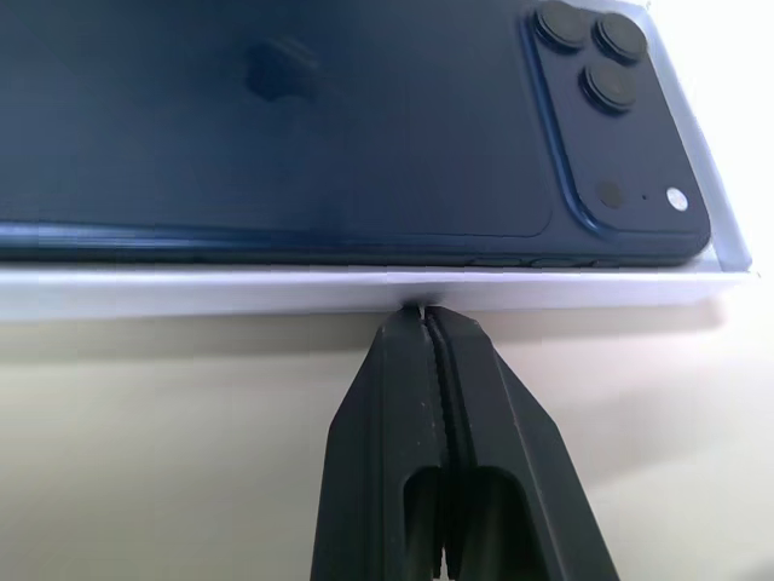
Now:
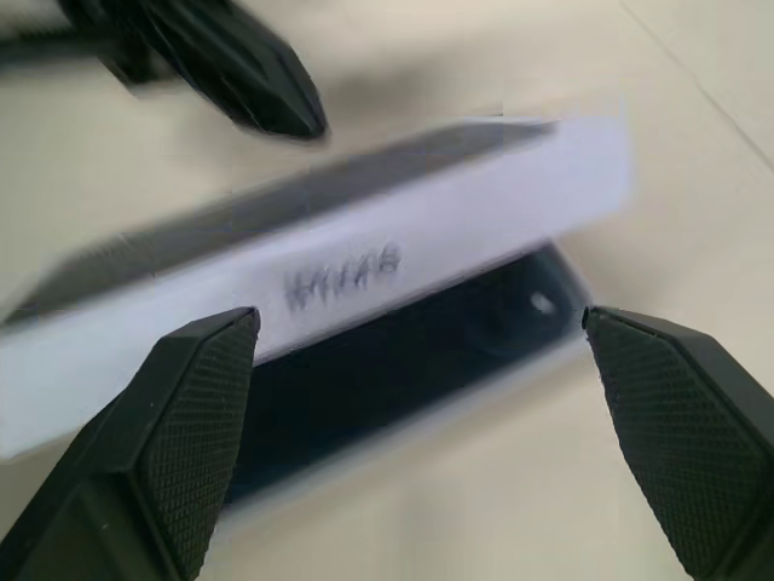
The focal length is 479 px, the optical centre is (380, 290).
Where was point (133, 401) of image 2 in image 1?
on the gripper
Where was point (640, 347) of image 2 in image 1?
on the gripper
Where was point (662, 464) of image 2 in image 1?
on the gripper
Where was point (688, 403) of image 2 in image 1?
on the gripper
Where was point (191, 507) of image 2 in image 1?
on the gripper
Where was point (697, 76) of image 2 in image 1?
out of view
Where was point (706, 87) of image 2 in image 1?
out of view
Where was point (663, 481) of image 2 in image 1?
on the gripper
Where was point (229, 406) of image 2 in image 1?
on the gripper
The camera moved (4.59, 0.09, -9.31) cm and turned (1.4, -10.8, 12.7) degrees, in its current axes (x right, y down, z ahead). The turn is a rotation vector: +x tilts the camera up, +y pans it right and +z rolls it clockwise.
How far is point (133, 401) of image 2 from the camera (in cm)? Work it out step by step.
Same point in image 1: it moves with the camera, so can't triangulate
Estimated depth: about 6.3 cm
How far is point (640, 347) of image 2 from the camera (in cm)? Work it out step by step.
Same point in image 1: it moves with the camera, so can't triangulate
Estimated depth: about 8.1 cm
